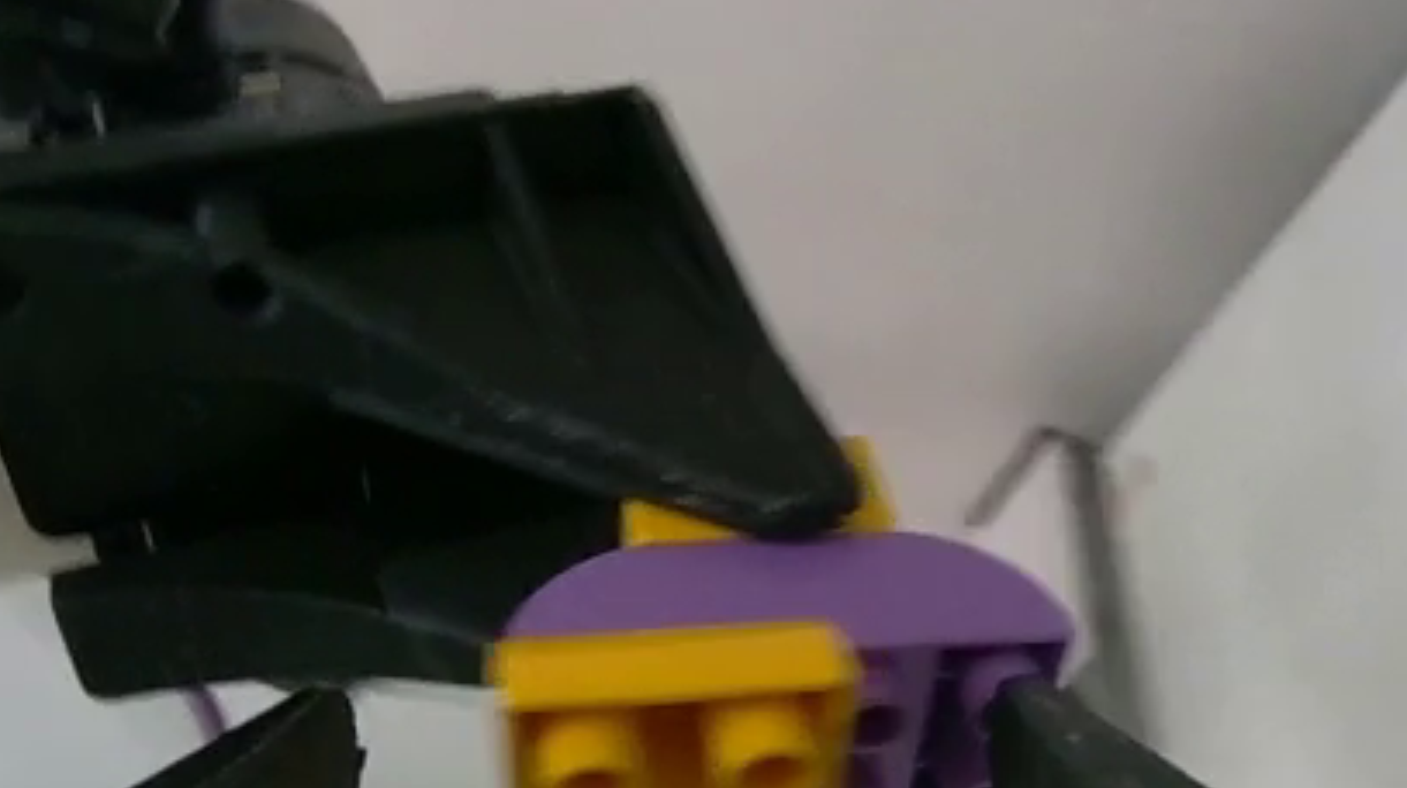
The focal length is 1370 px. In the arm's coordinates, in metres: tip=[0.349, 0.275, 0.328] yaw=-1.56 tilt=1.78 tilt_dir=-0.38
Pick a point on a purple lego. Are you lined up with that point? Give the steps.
Purple lego: at (942, 620)
Spot straight below the gripper: (674, 704)
Gap right in the image: about 0.023 m
Gap up in the image: about 0.000 m
Image right, in the arm's axes = (cos(yaw), sin(yaw)) = (cos(-1.56), sin(-1.56)) = (0.011, -1.000)
Image up, in the arm's axes = (-sin(yaw), cos(yaw)) = (1.000, 0.011)
Move = gap right * image right + gap up * image up = 0.023 * (0.011, -1.000) + 0.000 * (1.000, 0.011) = (0.000, -0.023) m
New position = tip + move = (0.349, 0.275) + (0.000, -0.023) = (0.349, 0.252) m
Length of the move = sqrt(0.000^2 + (-0.023)^2) = 0.023 m
Lined up (within 0.02 m)? 0.023 >= 0.02, so no
